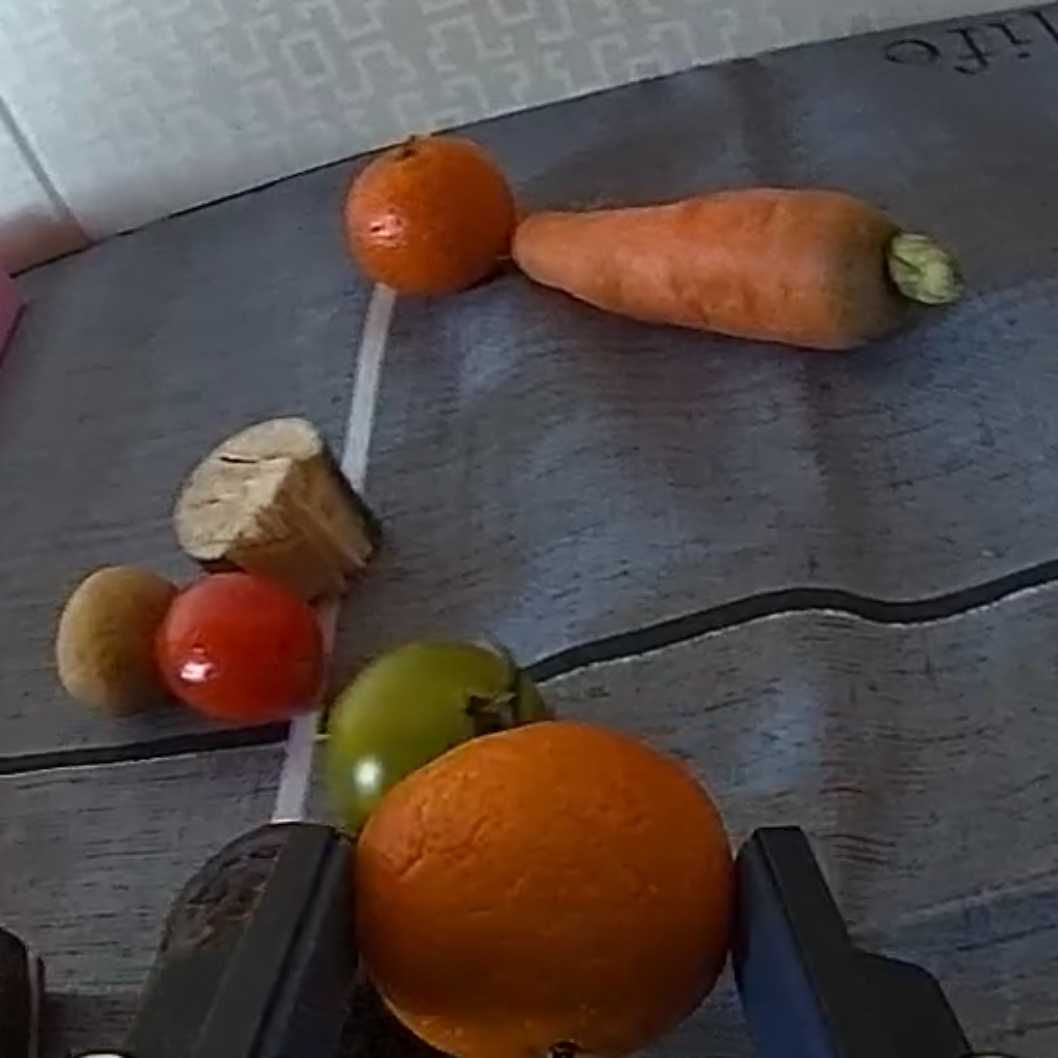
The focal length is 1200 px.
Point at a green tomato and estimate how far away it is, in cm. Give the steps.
Position in the image: (433, 694)
Edge pixels: (326, 769), (509, 658)
Size in pixels = √((509 − 326)² + (769 − 658)²) = 214 px
Real size ≈ 2.9 cm
Depth = focal length × real size ÷ size in pixels = 1200 × 2.9 ÷ 214 = 16.3 cm
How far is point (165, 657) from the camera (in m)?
0.196
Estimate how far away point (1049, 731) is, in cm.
15.0
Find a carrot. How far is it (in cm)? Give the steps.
Position in the image: (756, 266)
Edge pixels: (733, 337), (739, 191)
Size in pixels = √((739 − 733)² + (337 − 191)²) = 146 px
Real size ≈ 2.8 cm
Depth = focal length × real size ÷ size in pixels = 1200 × 2.8 ÷ 146 = 23.0 cm
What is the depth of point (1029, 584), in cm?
16.8
